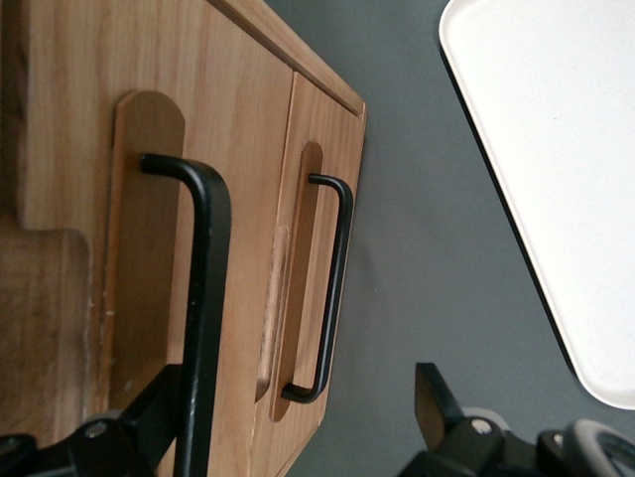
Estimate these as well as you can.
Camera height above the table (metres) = 0.39
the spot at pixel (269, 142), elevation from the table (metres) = 0.19
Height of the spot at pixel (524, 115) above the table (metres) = 0.00
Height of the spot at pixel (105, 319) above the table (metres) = 0.30
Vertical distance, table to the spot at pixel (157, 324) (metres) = 0.27
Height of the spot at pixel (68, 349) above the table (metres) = 0.31
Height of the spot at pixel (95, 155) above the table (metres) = 0.30
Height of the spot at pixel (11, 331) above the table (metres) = 0.33
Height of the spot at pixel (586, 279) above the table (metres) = 0.00
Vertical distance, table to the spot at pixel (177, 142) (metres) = 0.27
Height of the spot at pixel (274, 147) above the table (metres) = 0.18
